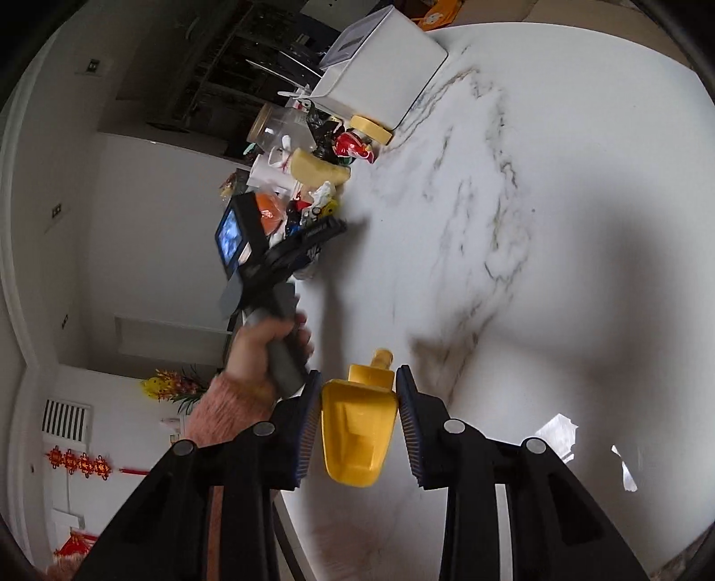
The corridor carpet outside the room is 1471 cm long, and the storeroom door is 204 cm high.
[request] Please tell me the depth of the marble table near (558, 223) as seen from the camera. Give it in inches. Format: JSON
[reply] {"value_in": 5.8}
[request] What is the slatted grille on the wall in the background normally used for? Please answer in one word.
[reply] Ventilation
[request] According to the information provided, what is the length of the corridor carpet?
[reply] The corridor carpet is 1471 cm long.
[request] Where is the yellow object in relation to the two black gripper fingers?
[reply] Between the two fingers
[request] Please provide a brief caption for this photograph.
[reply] Gripper with a yellow scoop over a marble-patterned table
